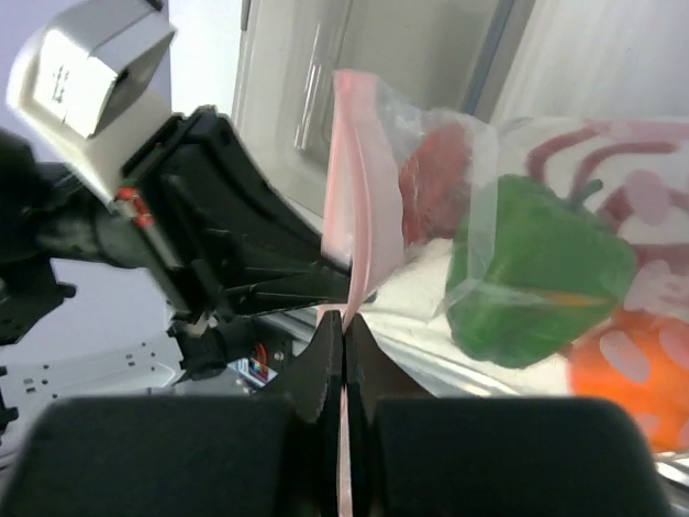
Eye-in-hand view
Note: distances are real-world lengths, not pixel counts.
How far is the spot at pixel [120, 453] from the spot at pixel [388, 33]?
About 498 mm apart.
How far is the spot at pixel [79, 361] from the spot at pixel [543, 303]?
About 501 mm apart.
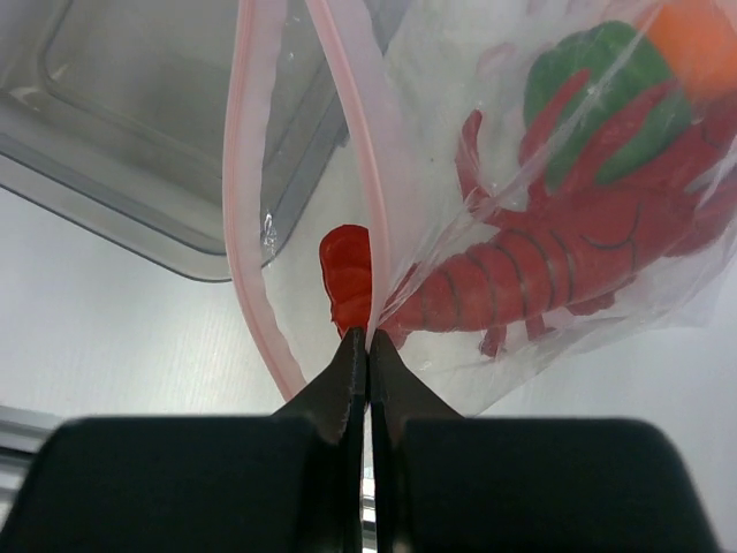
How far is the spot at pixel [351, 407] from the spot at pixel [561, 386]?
About 259 mm apart.
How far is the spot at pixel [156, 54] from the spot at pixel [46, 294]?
About 186 mm apart.
